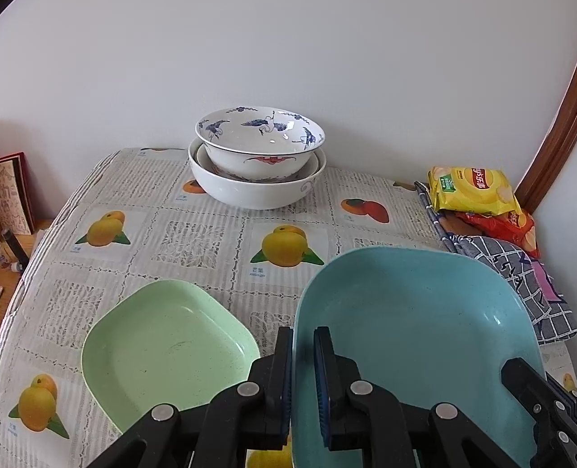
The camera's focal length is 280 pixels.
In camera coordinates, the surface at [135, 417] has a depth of 0.167 m.
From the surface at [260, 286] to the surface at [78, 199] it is 0.335 m.
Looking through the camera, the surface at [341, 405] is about 0.069 m away.
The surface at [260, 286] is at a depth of 0.298 m.
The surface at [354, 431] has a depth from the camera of 0.060 m.
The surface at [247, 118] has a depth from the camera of 0.428 m.
